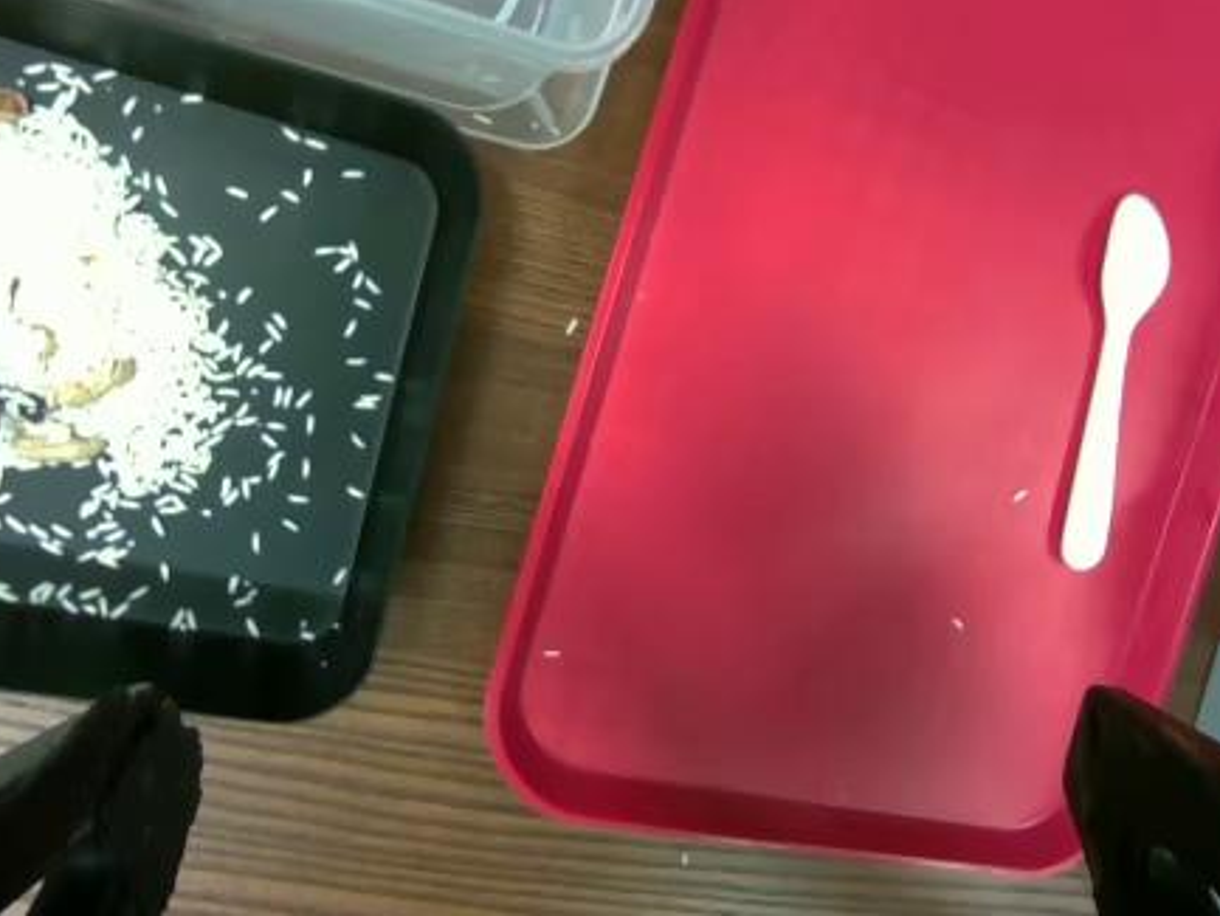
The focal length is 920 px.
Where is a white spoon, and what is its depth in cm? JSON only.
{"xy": [1134, 271], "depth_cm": 37.6}
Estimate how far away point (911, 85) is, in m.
0.344
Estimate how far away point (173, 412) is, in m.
0.283
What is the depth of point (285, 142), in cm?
28.4
